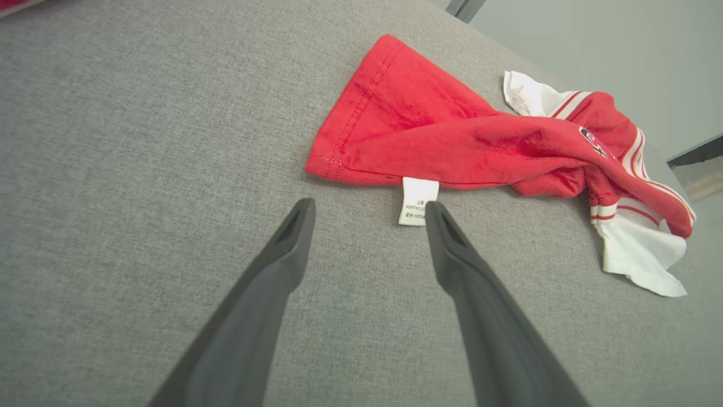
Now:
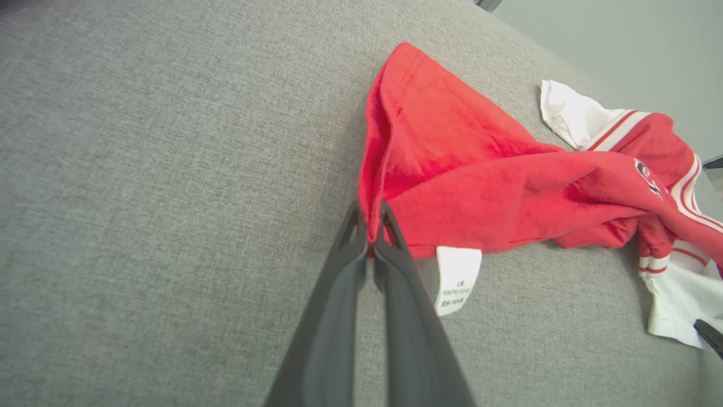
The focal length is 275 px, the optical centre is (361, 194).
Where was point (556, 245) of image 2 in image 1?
[516, 193]
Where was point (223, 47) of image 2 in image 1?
[244, 34]
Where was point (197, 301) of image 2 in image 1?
[234, 211]
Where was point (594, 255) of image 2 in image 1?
[552, 206]
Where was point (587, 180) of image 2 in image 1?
[534, 137]
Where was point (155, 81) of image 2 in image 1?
[194, 55]
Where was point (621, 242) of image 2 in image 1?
[573, 192]
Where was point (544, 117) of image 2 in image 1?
[507, 99]
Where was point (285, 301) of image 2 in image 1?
hidden
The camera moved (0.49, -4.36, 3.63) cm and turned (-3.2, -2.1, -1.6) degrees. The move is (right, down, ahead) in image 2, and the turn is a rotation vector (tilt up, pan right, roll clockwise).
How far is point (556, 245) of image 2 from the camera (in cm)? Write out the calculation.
Same point in image 1: (516, 193)
Lens distortion: small
With the camera's turn undone = (516, 193) rotated by (3.2, 2.1, 1.6) degrees = (530, 182)
Shift in y = 182 − 245 = -63 px
Pixels from centre = 182 − 194 = -12 px
Depth = (focal length × move down − pixels from centre × move ahead) / shift = (275 × (-4.36) − (-12) × 3.63) / (-63) = (-1199 − (-43.56)) / (-63) = -1155.44 / (-63) = 18.3 cm
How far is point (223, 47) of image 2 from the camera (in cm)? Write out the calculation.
Same point in image 1: (244, 34)
Lens distortion: small
With the camera's turn undone = (244, 34) rotated by (3.2, 2.1, 1.6) degrees = (257, 12)
Shift in y = 12 − 47 = -35 px
Pixels from centre = 12 − 194 = -182 px
Depth = (focal length × move down − pixels from centre × move ahead) / shift = (275 × (-4.36) − (-182) × 3.63) / (-35) = (-1199 − (-660.66)) / (-35) = -538.34 / (-35) = 15.4 cm
